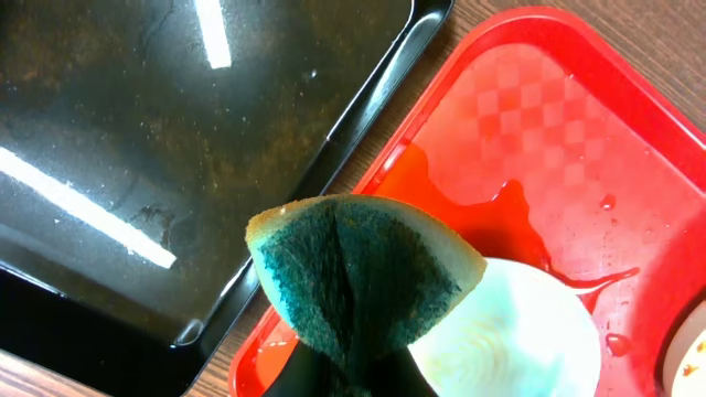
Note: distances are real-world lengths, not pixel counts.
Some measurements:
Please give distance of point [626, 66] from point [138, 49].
Around 0.246 m, point to point.
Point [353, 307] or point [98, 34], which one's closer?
Closer: point [353, 307]
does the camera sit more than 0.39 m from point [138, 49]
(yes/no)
no
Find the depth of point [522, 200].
Maybe 0.212 m.
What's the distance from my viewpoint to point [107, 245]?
0.204 m, roughly.
